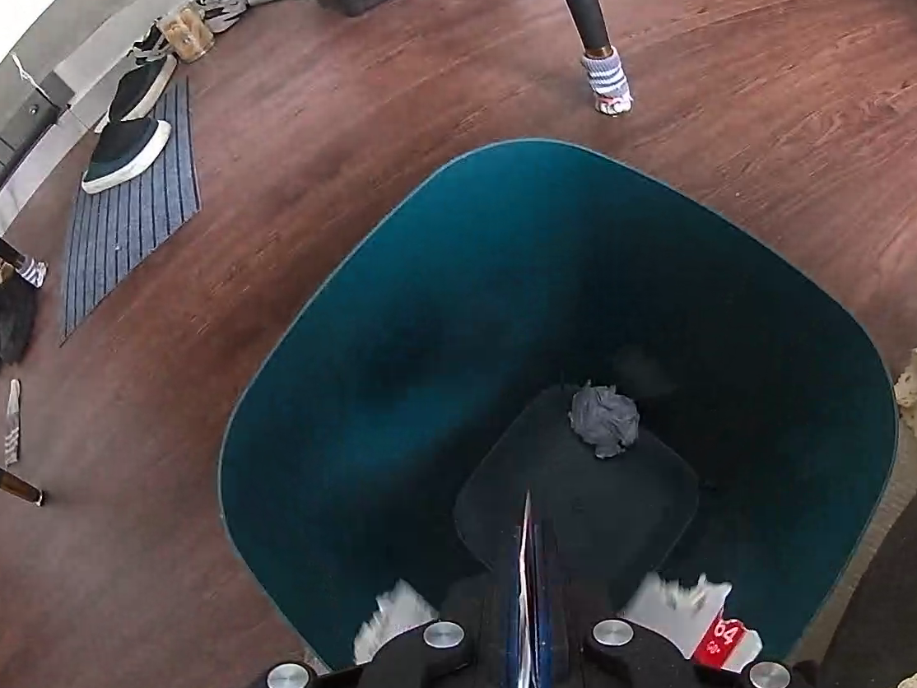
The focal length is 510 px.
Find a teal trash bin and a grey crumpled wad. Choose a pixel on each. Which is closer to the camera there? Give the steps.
Teal trash bin: pixel (378, 383), depth ≈ 26.0 cm
Grey crumpled wad: pixel (604, 420), depth ≈ 41.1 cm
Depths: 26.0 < 41.1
Answer: teal trash bin
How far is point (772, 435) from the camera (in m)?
0.26
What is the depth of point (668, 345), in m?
0.30
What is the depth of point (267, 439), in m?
0.20
